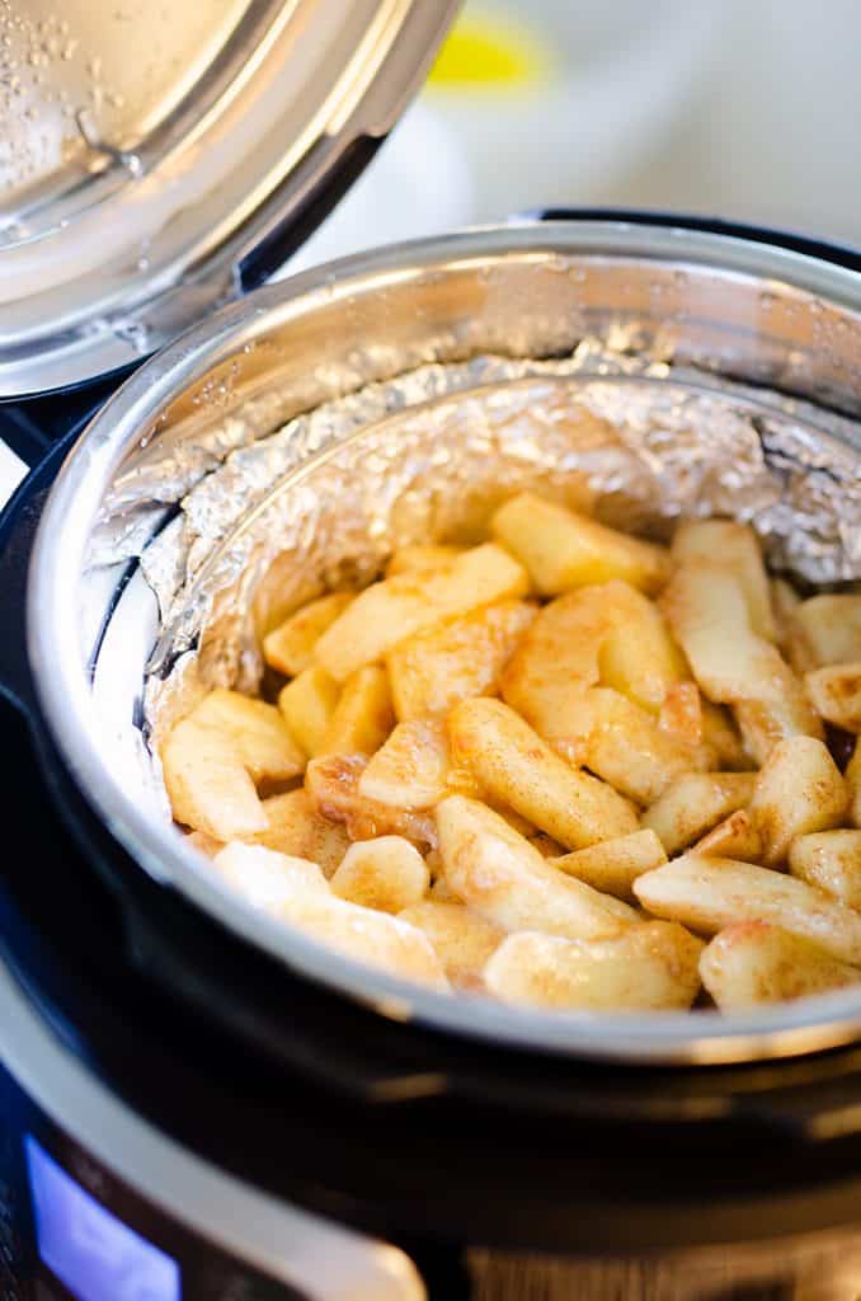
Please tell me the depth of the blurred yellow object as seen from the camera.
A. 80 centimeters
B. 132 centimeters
B

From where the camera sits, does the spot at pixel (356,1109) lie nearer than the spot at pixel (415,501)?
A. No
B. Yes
B

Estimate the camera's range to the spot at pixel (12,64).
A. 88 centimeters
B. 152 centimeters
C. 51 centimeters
A

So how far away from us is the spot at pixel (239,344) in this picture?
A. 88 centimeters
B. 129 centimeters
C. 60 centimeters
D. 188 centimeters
A

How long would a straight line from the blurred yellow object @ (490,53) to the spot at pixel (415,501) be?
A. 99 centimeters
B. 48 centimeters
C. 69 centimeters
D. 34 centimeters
B

